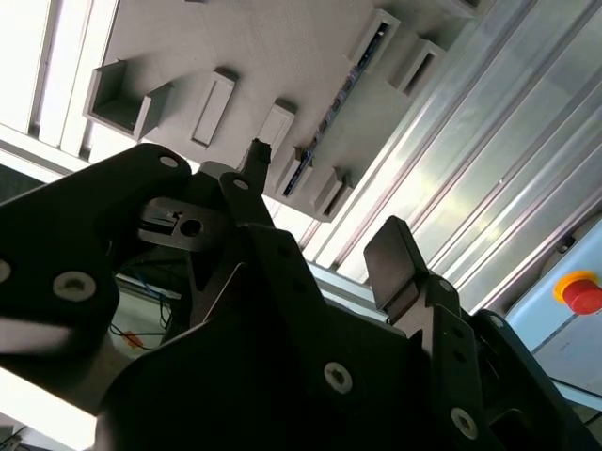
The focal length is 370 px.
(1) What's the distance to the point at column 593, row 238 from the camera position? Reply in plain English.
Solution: The point at column 593, row 238 appears at a camera distance of 0.300 meters.
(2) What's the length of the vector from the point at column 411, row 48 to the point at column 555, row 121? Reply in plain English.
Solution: From the point at column 411, row 48 to the point at column 555, row 121 it is 0.132 meters.
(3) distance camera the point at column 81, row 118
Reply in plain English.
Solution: Judging by eye, the point at column 81, row 118 is 0.289 meters from the camera.
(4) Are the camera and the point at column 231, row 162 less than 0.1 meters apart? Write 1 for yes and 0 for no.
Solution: 0
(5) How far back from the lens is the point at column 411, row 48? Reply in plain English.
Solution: The camera sees the point at column 411, row 48 at a depth of 0.253 meters.
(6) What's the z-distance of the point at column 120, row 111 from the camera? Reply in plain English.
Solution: The point at column 120, row 111 is at a depth of 0.262 meters.
